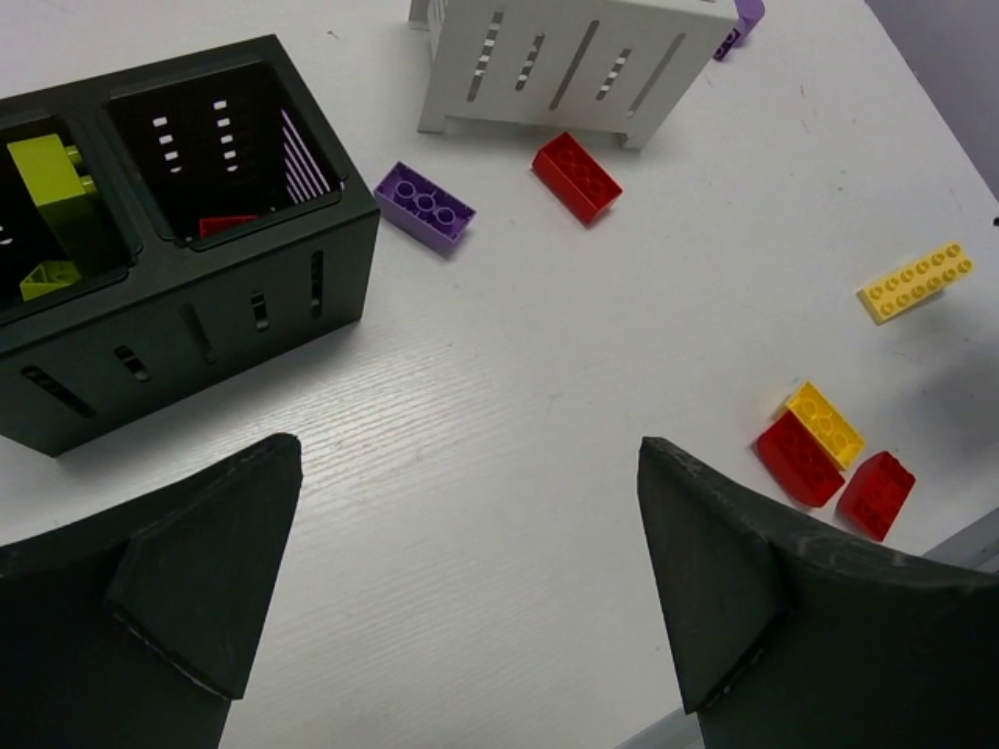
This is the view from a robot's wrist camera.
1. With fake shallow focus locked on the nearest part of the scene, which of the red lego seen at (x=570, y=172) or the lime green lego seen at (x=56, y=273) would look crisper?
the lime green lego
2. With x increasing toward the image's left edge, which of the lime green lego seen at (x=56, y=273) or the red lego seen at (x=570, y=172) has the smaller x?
the red lego
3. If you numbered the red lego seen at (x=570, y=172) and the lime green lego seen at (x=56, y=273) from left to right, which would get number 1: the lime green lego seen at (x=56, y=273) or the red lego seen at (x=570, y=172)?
the lime green lego
